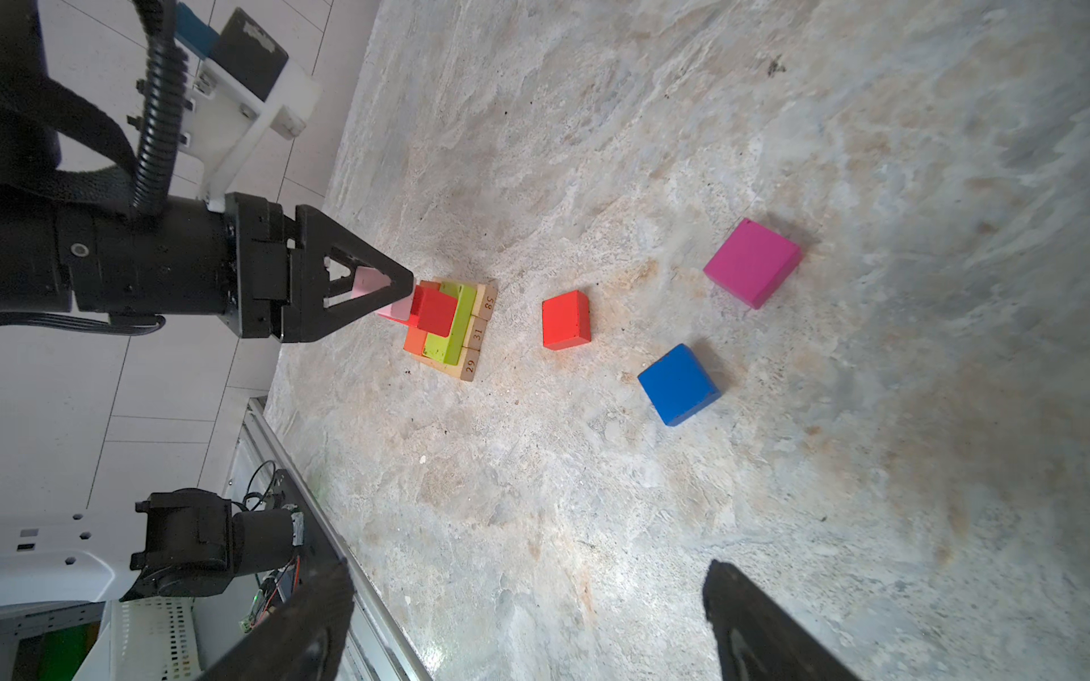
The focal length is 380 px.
Is the red cube at pixel [565, 310] more than 6 cm in width? no
Measured against the red cube at pixel [565, 310], does the magenta cube at pixel [755, 261] sit left or right in the frame? right
Along the camera's axes, how far is it from the blue cube at pixel [675, 381] to the magenta cube at pixel [755, 261] in each of left/right, up/down and forward/back? (Unit: cm) 3.3 right / 5.5 up / 1.5 back
